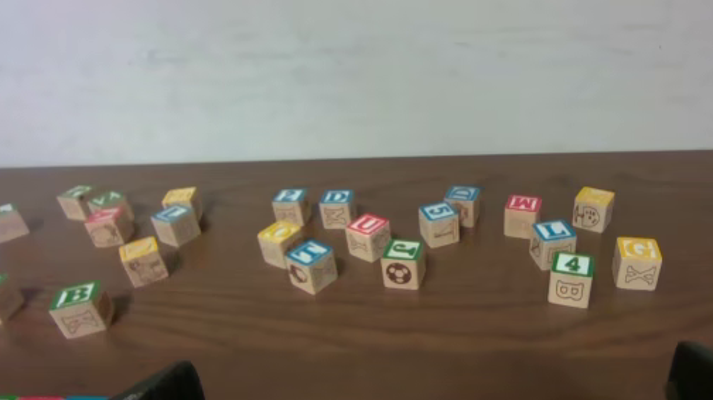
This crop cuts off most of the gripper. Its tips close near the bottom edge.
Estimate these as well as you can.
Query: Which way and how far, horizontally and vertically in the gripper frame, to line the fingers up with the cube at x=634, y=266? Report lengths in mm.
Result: Go 161 millimeters right and 104 millimeters down.
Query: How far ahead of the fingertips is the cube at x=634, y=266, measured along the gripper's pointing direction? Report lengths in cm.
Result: About 23.9 centimeters along the axis.
